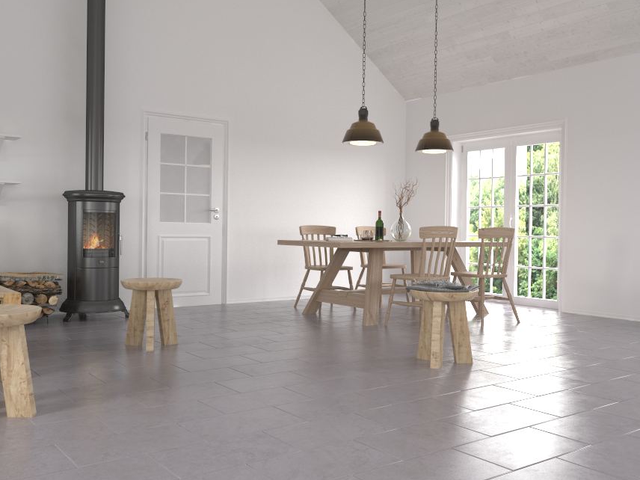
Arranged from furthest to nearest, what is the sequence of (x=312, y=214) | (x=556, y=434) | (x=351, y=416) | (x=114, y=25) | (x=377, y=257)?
(x=312, y=214), (x=114, y=25), (x=377, y=257), (x=351, y=416), (x=556, y=434)

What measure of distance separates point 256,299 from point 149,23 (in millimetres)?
3235

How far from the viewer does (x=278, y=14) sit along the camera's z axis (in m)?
7.85

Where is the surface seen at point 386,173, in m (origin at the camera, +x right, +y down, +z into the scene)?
(0.89, -0.89, 8.91)

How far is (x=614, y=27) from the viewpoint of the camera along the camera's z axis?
20.9 ft

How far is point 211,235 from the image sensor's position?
739cm

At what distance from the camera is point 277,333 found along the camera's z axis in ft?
17.8

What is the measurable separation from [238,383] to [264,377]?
218mm

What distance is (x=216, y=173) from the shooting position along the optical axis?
741 centimetres

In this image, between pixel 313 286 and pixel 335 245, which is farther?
pixel 313 286

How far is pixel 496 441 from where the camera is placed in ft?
8.90

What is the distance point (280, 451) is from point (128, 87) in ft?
17.0

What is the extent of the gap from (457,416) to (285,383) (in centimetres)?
104

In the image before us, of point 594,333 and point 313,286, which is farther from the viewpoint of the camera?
point 313,286

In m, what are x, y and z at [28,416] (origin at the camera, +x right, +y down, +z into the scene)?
(-1.30, 0.79, 2.97)

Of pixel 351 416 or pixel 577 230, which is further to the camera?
pixel 577 230

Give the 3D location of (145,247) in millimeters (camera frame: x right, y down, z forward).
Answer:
(-1830, 74, 6958)

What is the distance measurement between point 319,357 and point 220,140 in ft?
12.2

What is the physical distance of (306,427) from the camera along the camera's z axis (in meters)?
2.88

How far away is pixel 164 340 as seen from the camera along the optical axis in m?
4.82

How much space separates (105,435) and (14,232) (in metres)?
4.06

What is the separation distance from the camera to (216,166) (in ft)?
24.3

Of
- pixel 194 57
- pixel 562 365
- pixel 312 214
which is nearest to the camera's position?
pixel 562 365
